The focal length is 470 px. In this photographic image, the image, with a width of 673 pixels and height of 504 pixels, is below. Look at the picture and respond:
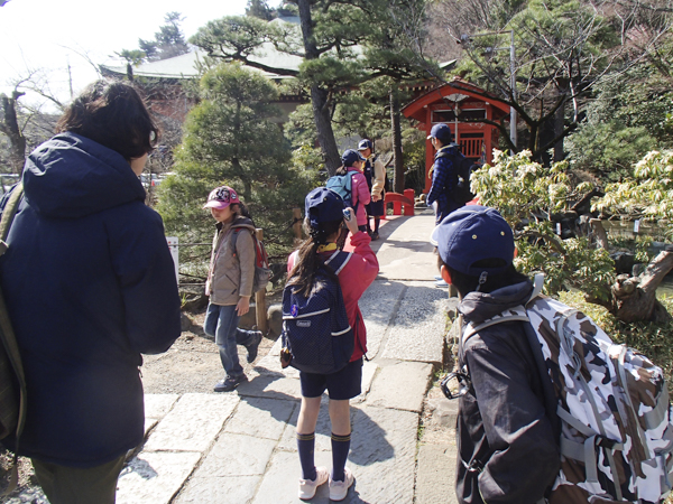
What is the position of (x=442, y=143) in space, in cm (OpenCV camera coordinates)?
(109, -111, 479)

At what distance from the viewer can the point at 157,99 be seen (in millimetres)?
16844

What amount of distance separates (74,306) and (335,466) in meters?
1.42

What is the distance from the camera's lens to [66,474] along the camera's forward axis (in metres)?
1.41

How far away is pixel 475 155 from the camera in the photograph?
502 inches

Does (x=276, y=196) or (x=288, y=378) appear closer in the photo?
(x=288, y=378)

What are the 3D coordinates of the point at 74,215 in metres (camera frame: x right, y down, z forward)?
(-0.76, -0.11, 1.35)

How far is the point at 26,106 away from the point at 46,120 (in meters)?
1.68

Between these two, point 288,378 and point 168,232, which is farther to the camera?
point 168,232

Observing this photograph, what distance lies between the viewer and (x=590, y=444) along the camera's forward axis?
116 cm

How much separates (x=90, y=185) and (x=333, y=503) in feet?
5.92

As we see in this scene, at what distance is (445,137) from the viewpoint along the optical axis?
4777mm

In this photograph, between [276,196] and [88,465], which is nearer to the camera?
[88,465]

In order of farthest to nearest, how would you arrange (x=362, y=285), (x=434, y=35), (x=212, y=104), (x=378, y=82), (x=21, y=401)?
(x=434, y=35)
(x=378, y=82)
(x=212, y=104)
(x=362, y=285)
(x=21, y=401)

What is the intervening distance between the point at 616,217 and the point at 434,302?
8854 mm

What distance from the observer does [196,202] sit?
679 cm

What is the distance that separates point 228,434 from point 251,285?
3.37 ft

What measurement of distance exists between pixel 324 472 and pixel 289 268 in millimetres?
1066

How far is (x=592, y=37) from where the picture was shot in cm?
1108

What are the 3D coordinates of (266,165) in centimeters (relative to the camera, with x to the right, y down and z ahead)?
(-104, -129, 691)

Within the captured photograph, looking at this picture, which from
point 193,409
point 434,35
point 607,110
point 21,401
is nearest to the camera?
point 21,401

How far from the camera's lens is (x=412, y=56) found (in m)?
8.88

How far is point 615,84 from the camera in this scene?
37.8 ft
